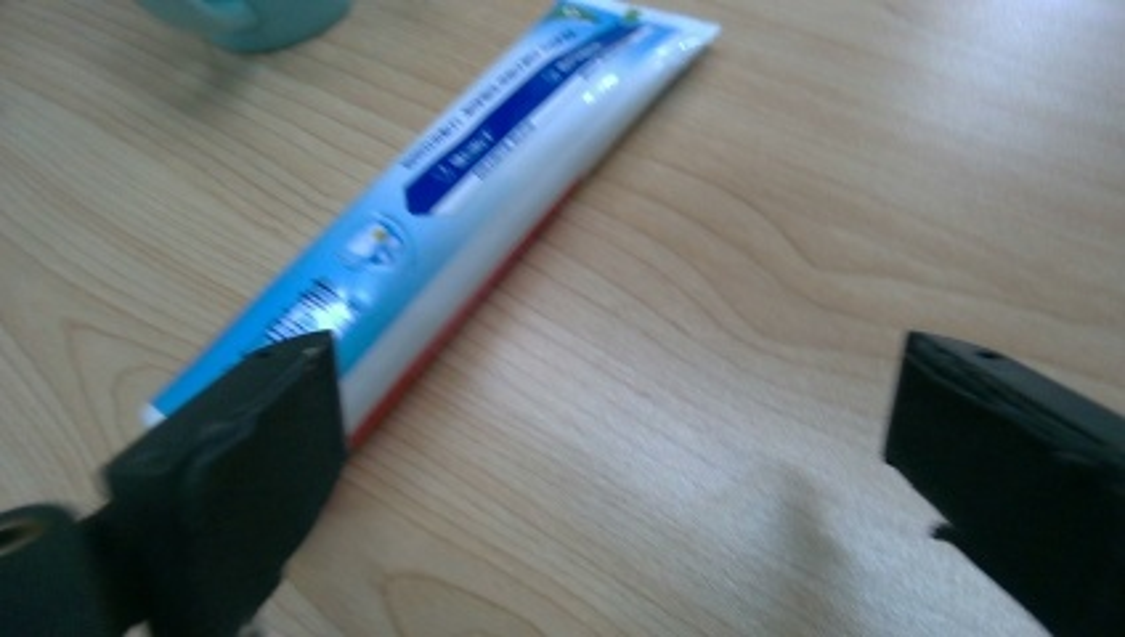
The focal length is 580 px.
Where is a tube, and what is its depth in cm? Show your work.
Position in the image: (489, 173)
Endpoints: (383, 175), (493, 287)
Size in the image = sqrt((493 - 383)^2 + (287 - 175)^2) = 157 px
Real size ≈ 3.9 cm
Depth = focal length * real size / size in the image = 580 * 3.9 / 157 = 14.4 cm
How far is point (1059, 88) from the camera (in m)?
0.169
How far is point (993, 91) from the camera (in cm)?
17.1
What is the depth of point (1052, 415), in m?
0.062
